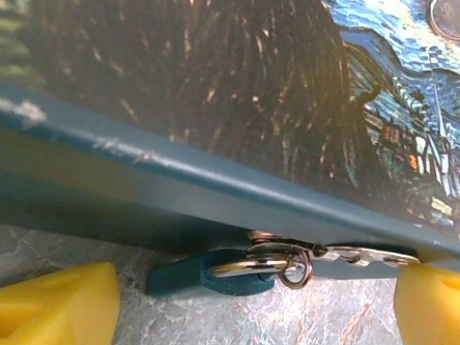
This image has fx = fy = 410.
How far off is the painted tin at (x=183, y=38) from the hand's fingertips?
The gap is 6.4 centimetres.
